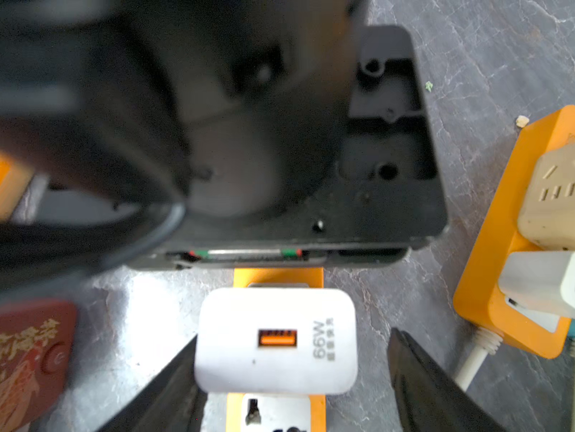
The white charger at (275, 342) is the target. How far do I shift sideways and vertically to align?

left by 0.8 centimetres / up by 1.8 centimetres

Find: distance between gripper tips and the white plug at (562, 284).

12.3 centimetres

Compute the depth of the white charger at (275, 342) in camera coordinates.

7.8 centimetres

